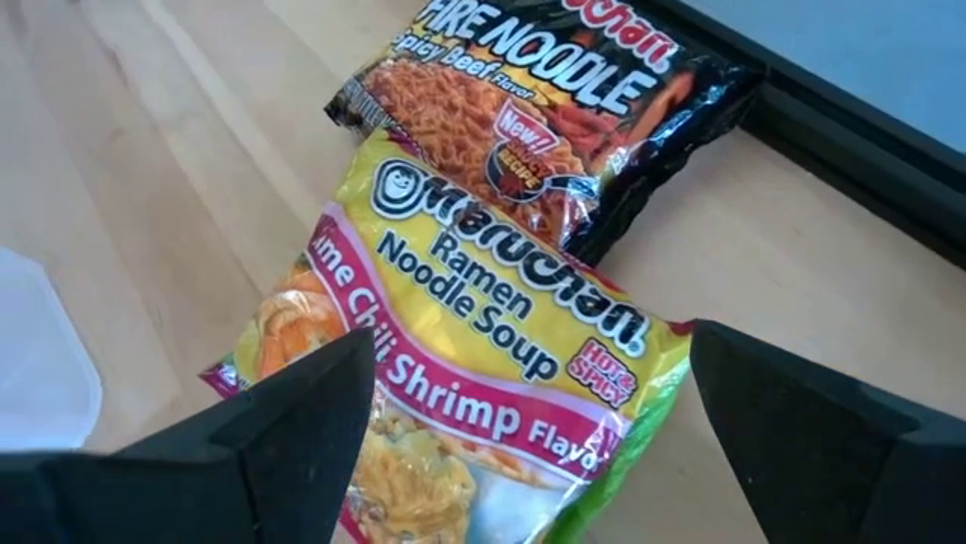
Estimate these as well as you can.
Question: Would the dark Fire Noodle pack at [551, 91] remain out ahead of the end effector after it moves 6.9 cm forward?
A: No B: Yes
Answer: B

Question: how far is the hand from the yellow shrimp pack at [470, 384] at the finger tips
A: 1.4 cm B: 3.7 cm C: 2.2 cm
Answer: B

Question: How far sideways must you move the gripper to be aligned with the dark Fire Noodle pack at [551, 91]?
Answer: 1.5 cm right

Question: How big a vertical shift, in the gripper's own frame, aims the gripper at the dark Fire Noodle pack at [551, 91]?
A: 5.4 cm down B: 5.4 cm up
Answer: B

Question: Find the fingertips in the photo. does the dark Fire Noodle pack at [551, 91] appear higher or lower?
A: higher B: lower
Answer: A

